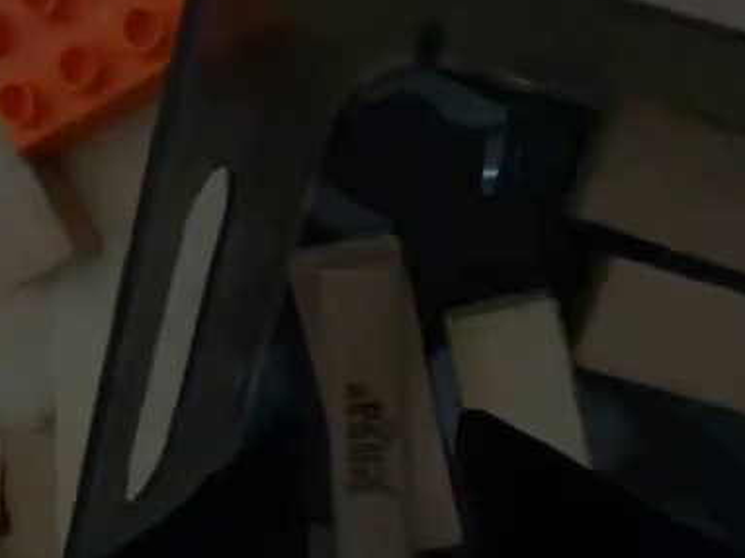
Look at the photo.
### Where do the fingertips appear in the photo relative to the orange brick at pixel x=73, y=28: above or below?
below

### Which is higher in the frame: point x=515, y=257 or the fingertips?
point x=515, y=257

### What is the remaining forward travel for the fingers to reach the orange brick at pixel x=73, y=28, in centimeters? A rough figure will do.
about 5 cm

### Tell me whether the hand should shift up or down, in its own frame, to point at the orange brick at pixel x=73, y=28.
up

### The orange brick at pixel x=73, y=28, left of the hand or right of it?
left

